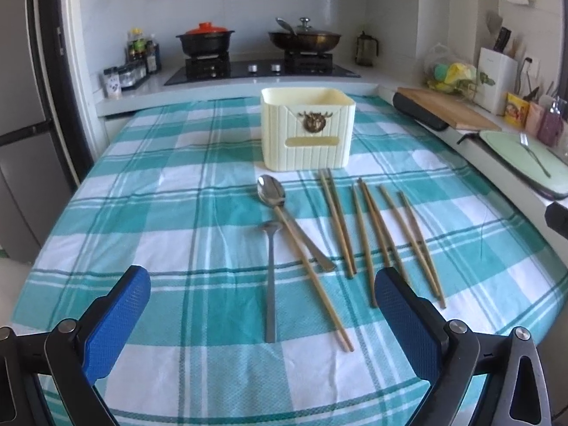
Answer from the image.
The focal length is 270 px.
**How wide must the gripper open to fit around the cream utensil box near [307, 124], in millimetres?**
161 millimetres

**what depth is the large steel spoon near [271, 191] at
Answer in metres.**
0.413 metres

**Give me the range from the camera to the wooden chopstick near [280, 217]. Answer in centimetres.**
38.3 centimetres

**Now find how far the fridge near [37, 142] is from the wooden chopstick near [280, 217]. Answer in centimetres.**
99.6 centimetres

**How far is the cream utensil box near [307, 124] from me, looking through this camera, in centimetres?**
43.5 centimetres

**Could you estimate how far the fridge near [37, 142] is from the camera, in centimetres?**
75.9 centimetres

